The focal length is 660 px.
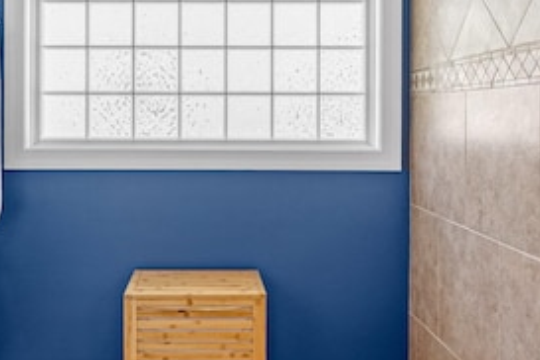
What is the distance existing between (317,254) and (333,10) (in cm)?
103

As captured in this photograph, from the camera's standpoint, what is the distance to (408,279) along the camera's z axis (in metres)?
2.81

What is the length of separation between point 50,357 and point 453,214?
5.48 feet

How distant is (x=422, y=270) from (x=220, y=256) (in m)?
0.78

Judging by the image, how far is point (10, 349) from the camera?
104 inches

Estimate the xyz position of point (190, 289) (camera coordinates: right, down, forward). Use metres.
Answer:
(-0.29, 0.39, 2.37)

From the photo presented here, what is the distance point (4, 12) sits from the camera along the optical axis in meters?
2.53

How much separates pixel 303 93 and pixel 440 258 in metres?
0.87

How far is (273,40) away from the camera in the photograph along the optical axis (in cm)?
280

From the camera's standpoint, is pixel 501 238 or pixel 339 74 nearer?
pixel 501 238

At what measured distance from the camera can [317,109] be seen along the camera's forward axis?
285 cm

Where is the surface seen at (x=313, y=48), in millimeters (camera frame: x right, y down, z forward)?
(179, -568, 2821)

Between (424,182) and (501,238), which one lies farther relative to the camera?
(424,182)

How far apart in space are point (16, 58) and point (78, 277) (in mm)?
941

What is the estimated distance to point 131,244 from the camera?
2.68 meters

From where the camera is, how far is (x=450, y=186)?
7.70ft

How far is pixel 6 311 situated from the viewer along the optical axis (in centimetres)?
263

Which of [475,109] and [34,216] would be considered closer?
[475,109]

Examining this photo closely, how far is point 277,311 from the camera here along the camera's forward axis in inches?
109

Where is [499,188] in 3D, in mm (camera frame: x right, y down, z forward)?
(631, 17, 1957)

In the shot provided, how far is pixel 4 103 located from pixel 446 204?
173cm
